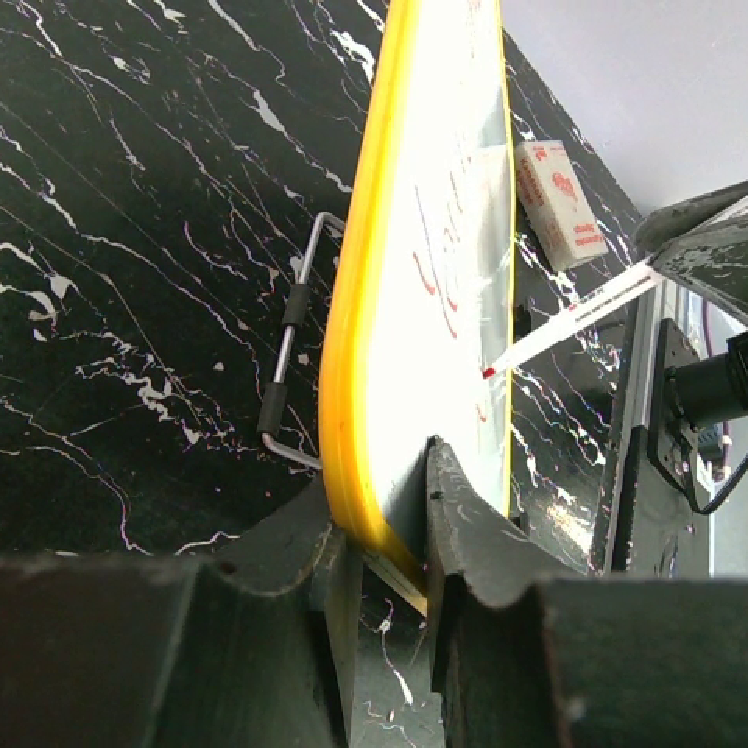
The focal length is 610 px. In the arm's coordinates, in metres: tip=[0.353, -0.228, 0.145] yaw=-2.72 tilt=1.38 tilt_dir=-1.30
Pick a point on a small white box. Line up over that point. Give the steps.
Small white box: pixel (552, 195)
Spot straight below the gripper: (174, 542)
Gap right in the image ≈ 0.263 m
Gap up in the image ≈ 0.326 m
Image right, in the arm's axes = (cos(yaw), sin(yaw)) = (cos(-2.72), sin(-2.72)) = (-0.912, -0.409)
Image up, in the arm's axes = (-sin(yaw), cos(yaw)) = (0.409, -0.912)
Move = gap right × image right + gap up × image up = 0.263 × (-0.912, -0.409) + 0.326 × (0.409, -0.912) = (-0.107, -0.405) m
Target = tip + move = (0.353, -0.228) + (-0.107, -0.405) = (0.246, -0.633) m
Length of the move = √((-0.107)² + (-0.405)²) = 0.419 m
Lined up to begin with (within 0.02 m)? 0.419 ≥ 0.02, so no
